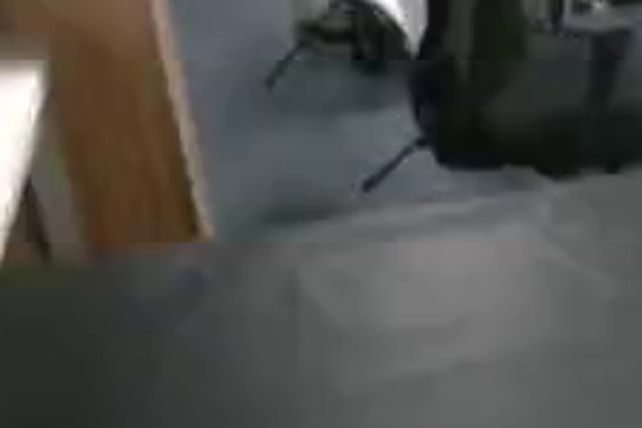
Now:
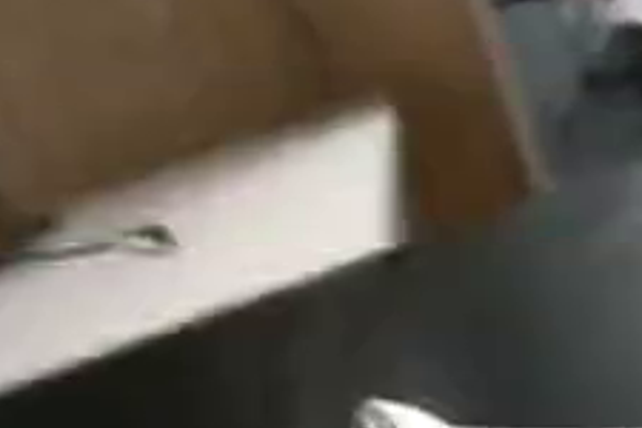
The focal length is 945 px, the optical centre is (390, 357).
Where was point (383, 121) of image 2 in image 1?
[33, 75]
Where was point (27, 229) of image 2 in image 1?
out of view
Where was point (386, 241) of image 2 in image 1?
out of view
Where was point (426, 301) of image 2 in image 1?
out of view
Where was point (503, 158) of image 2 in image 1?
[158, 143]
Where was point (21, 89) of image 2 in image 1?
out of view
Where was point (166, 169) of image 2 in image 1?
out of view
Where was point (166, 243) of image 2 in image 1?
out of view
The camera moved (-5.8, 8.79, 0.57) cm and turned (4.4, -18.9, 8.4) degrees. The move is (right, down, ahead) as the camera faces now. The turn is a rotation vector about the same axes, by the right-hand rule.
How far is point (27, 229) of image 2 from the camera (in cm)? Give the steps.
Same point in image 1: out of view, so can't triangulate
Depth by eye ≈ 118.5 cm
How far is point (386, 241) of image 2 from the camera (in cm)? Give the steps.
Same point in image 1: out of view, so can't triangulate
Depth by eye ≈ 68.1 cm
